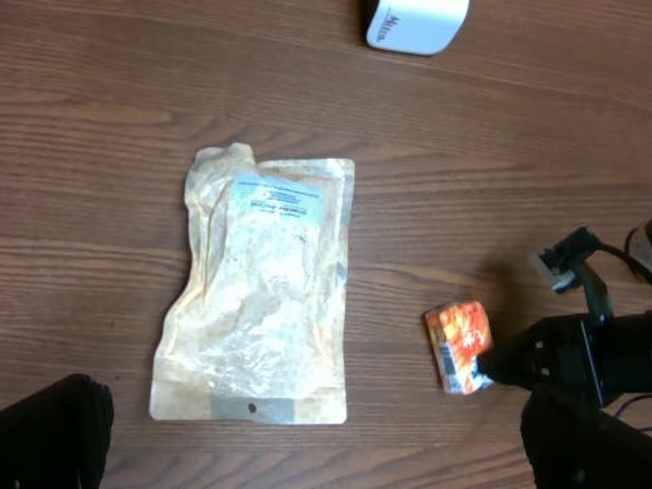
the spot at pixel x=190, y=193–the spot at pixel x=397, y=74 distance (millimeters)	250
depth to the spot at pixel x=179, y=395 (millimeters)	314
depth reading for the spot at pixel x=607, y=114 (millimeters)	529
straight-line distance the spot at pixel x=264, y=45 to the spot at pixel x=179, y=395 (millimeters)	321
